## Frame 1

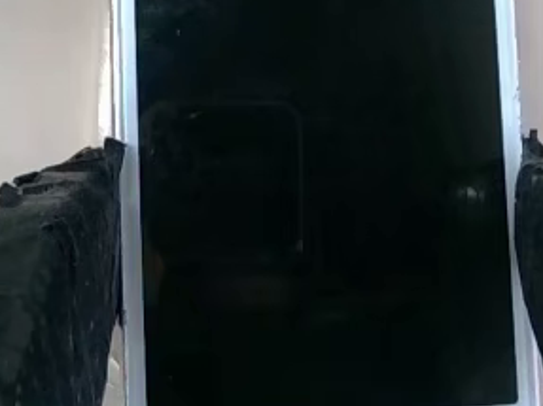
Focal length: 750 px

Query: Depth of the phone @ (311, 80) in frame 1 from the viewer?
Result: Estimated at 9.9 cm.
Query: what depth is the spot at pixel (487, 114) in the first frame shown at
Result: I'd estimate 10.0 cm.
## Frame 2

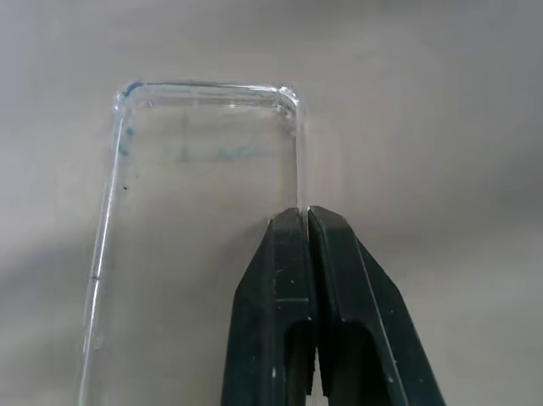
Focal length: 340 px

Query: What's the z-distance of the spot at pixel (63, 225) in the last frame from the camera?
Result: It's about 10.6 cm away.
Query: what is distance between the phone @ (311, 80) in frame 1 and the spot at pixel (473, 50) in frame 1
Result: Just about 2.3 cm.
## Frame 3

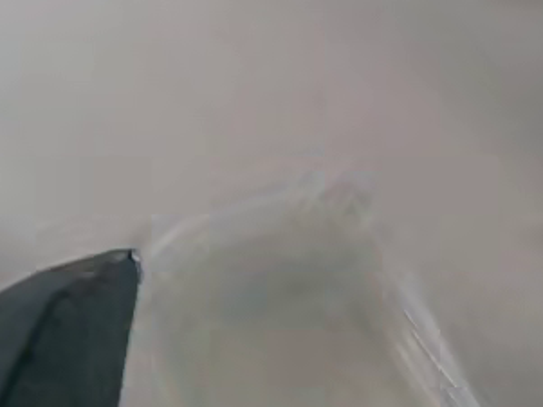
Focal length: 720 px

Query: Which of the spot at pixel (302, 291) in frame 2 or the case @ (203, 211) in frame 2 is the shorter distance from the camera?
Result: The spot at pixel (302, 291) in frame 2 is closer to the camera.
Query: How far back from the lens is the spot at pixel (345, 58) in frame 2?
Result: Its depth is about 11.7 cm.
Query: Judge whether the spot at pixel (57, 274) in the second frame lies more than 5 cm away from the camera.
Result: Yes.
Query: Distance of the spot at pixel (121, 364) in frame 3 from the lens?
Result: Close to 9.5 cm.
